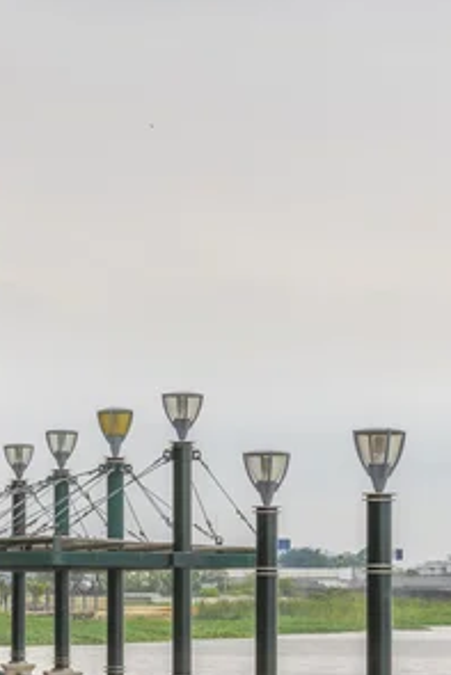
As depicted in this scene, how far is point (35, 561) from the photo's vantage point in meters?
31.2

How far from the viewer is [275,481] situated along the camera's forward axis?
29522 mm

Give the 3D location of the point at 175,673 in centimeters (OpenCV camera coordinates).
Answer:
(-62, 412, 3180)

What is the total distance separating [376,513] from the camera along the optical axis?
83.2 feet

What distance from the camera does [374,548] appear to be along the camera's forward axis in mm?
25439

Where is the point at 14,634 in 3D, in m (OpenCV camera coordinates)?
(-3.60, 5.08, 44.23)

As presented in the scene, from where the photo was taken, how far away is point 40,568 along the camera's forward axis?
108ft

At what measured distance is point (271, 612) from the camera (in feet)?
96.8

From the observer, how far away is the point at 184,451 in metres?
32.7

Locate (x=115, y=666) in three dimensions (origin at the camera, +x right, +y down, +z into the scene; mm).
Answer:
(-1524, 4570, 35959)

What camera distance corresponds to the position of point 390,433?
2517cm

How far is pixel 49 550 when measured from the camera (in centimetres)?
3210
